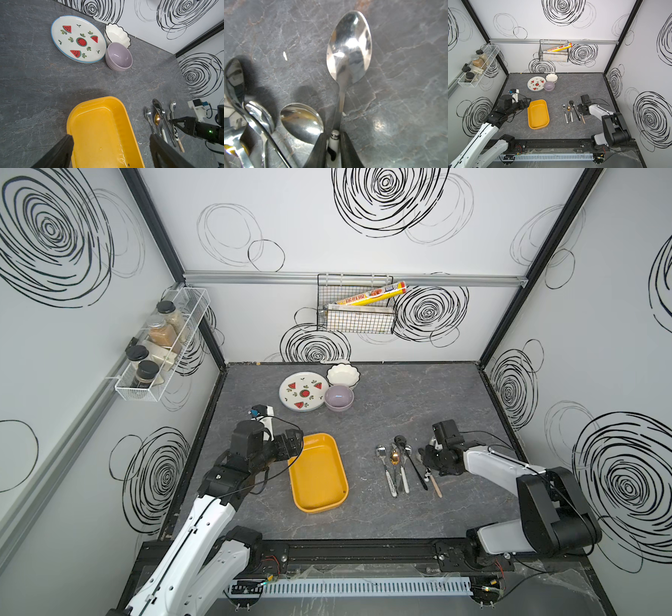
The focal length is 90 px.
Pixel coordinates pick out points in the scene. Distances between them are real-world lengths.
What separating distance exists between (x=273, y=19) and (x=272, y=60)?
0.126 ft

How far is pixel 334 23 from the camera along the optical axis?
0.088 meters

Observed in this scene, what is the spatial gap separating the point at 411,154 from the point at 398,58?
84 millimetres

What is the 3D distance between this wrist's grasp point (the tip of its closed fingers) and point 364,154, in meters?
0.036

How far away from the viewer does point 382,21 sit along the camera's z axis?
0.270ft

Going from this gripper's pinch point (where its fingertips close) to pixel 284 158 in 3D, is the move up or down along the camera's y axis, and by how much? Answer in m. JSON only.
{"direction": "down", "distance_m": 0.031}

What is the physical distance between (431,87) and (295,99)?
12.7cm

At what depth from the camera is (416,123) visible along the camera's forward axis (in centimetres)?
8.8

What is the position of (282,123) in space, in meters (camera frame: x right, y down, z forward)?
(-0.056, 0.039, 0.097)

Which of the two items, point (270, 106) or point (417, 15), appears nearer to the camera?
point (417, 15)

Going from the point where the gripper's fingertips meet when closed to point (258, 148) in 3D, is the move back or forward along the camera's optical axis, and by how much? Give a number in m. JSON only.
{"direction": "forward", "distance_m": 0.018}

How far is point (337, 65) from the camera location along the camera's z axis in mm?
86

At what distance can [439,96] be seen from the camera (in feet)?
0.273

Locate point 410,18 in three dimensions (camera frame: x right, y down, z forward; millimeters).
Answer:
(62, -51, 80)

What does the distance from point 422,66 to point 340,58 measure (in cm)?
7.0

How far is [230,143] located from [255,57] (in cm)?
9.0

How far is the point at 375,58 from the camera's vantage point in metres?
0.086

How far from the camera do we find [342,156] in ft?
0.230

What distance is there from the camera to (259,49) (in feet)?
0.327

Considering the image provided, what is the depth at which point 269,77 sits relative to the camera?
0.102m

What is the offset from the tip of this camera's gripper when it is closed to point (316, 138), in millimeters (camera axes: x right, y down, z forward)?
(-19, 3, 3)

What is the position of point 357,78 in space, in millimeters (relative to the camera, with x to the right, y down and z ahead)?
(20, -4, 87)

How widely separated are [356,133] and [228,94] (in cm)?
14.1
